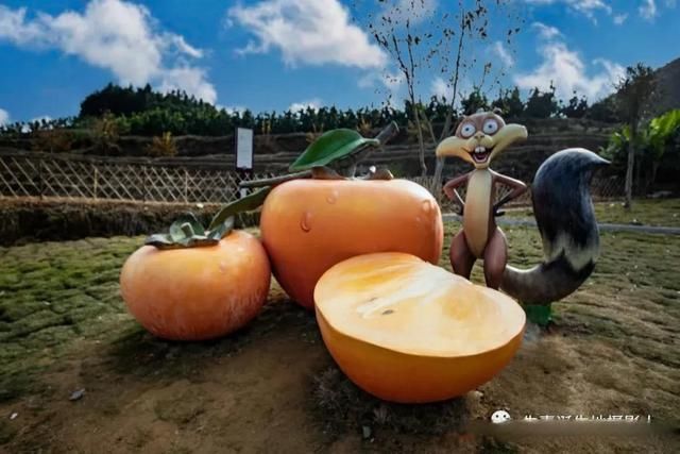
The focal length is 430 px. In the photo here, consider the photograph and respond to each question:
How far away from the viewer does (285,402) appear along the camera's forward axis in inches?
87.5

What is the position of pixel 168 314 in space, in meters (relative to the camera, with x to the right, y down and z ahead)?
(-1.05, 0.53, 2.65)

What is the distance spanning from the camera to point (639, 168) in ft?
65.2

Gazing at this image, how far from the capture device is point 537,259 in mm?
5383

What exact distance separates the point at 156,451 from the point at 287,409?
2.04 ft

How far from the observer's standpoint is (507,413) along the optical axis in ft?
6.75

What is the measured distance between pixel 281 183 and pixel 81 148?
2779 centimetres

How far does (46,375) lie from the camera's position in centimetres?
278

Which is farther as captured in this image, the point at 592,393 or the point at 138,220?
the point at 138,220

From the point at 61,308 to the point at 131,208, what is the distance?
19.9 feet

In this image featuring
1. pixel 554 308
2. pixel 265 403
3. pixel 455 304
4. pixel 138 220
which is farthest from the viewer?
pixel 138 220

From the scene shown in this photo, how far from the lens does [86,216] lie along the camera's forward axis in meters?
8.76

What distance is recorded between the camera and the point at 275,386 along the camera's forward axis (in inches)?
92.7

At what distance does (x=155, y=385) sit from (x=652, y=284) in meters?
4.70

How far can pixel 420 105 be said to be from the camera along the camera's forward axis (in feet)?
49.9

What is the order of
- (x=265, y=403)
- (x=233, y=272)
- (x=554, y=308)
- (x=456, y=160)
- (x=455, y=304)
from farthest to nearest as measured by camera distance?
(x=456, y=160)
(x=554, y=308)
(x=233, y=272)
(x=265, y=403)
(x=455, y=304)

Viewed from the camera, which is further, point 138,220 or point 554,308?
point 138,220

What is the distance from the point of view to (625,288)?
13.7 ft

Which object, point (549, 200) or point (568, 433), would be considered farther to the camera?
point (549, 200)

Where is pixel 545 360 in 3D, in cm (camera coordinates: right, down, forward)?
(121, 79, 254)

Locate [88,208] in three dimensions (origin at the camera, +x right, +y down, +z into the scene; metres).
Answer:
(-5.19, -0.37, 8.95)

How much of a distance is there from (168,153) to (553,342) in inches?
1048

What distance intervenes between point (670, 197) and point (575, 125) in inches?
550
